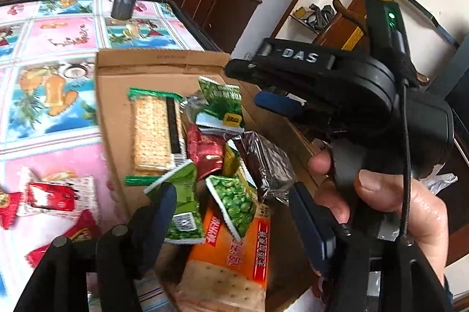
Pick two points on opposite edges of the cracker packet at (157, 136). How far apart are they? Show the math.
Real span ≈ 4.6 cm
Edges: (133, 136), (184, 138)
Span in pixels = √((184 − 133)² + (138 − 136)²) = 51 px
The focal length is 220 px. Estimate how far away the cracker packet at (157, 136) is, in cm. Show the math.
Distance = focal length × real span ÷ span in pixels = 220 × 4.6 ÷ 51 = 19.8 cm
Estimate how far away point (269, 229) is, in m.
0.165
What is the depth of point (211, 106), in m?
0.219
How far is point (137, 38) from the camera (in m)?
0.333
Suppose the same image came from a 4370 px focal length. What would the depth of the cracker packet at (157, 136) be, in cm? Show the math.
Distance = focal length × real span ÷ span in pixels = 4370 × 4.6 ÷ 51 = 394.2 cm
